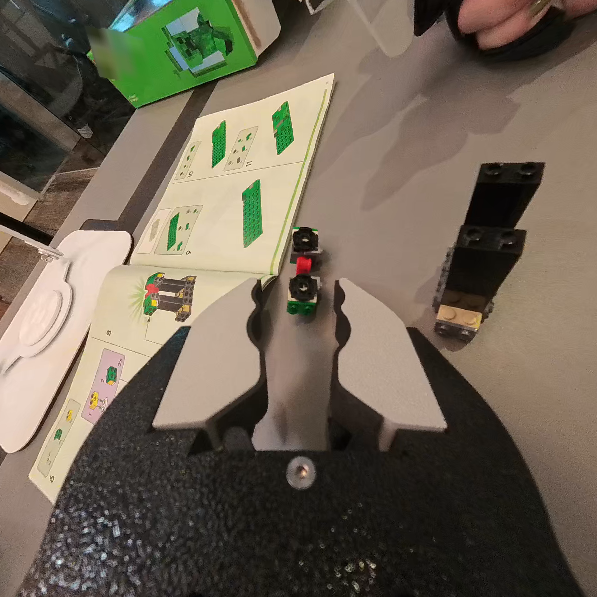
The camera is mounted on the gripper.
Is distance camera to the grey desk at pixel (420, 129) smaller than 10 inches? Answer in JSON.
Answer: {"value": true}
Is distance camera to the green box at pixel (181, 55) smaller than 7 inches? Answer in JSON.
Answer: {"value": false}
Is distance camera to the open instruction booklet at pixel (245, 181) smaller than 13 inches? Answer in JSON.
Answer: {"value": true}
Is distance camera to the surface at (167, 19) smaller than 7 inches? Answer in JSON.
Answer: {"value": false}
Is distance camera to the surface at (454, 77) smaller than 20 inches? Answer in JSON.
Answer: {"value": true}
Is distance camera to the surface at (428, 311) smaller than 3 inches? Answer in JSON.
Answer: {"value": false}
